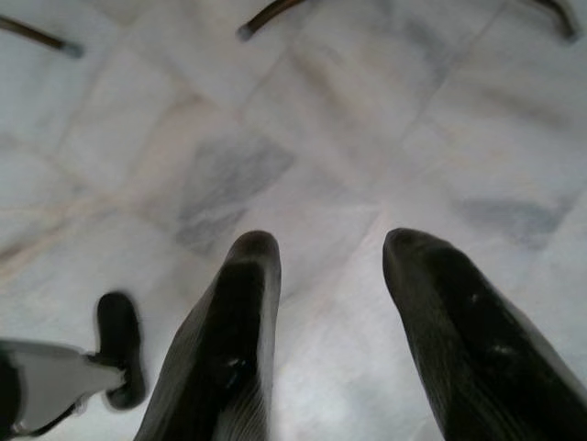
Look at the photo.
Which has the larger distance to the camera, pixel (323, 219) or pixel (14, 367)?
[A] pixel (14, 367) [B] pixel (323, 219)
B
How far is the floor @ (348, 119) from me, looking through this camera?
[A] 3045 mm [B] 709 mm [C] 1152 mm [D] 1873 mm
B
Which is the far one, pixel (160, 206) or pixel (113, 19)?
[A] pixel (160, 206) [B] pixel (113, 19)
B
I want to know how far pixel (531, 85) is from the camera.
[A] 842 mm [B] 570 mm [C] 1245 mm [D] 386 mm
A
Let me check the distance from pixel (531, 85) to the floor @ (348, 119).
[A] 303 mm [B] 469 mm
B
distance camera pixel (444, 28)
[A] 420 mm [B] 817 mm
B
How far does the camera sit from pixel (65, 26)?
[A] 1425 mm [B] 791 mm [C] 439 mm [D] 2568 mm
B
